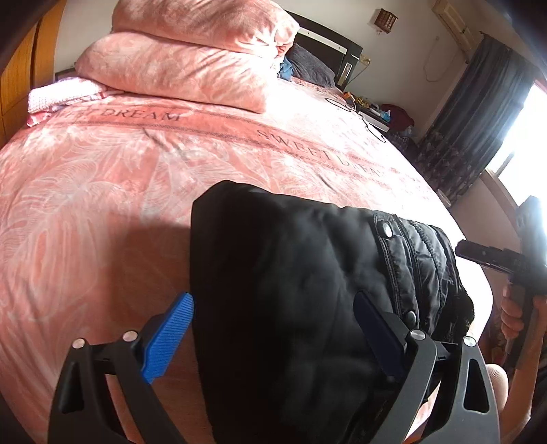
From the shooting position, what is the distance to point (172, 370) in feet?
0.426

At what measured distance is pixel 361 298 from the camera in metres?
0.100

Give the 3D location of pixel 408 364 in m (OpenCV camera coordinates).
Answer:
(0.049, 0.047, 0.053)

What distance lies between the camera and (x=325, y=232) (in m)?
0.162

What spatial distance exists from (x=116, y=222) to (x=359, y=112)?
1.916 metres

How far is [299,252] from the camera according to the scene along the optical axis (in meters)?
0.147

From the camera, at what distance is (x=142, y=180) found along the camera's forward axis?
23.8cm

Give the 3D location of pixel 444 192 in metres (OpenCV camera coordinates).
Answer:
(2.034, -0.477, 1.849)

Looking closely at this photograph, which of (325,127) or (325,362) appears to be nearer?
(325,362)

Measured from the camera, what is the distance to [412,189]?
611 millimetres

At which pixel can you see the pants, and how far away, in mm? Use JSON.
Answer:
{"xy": [290, 290], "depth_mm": 131}

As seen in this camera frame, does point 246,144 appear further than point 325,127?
No

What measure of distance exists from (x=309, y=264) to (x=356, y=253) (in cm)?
4.6

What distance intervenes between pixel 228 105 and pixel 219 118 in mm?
92

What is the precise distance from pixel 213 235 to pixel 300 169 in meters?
0.269

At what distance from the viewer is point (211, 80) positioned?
15.78 inches

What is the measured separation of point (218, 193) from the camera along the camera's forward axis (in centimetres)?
18.3

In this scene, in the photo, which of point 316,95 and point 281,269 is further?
point 316,95
